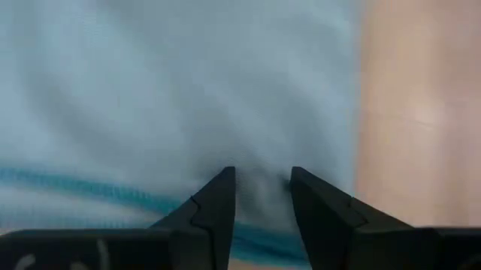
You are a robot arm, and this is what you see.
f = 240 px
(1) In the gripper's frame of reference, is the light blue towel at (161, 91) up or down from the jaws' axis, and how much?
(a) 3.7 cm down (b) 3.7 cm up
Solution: (b)
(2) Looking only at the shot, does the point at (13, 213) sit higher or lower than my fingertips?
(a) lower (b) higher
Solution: (a)
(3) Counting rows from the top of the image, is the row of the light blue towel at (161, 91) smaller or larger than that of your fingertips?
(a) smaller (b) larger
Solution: (a)
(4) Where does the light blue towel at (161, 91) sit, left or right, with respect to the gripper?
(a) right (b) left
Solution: (b)
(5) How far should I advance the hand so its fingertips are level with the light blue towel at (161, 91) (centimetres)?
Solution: 1.7 cm
